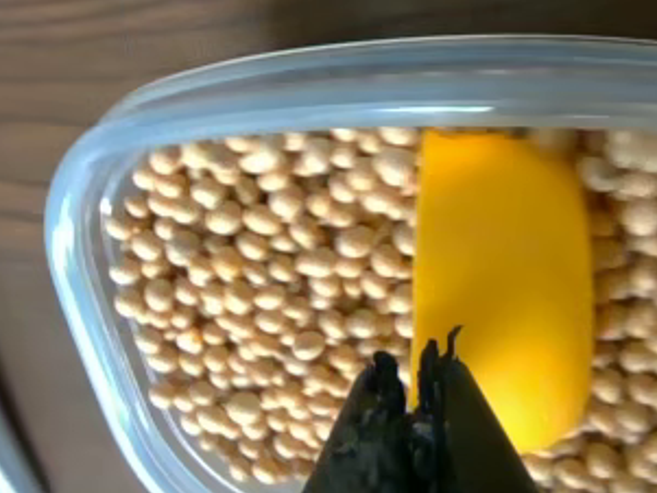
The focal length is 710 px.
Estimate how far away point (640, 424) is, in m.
0.141
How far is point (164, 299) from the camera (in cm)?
15.4
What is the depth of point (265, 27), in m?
0.194
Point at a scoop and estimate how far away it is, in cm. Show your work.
Location: (503, 271)
Edge pixels: (415, 291), (592, 291)
Span in the image = 592 − 415 = 177 px
Actual span ≈ 3.2 cm
Distance from the camera = focal length × actual span / span in the image = 710 × 3.2 / 177 = 12.8 cm
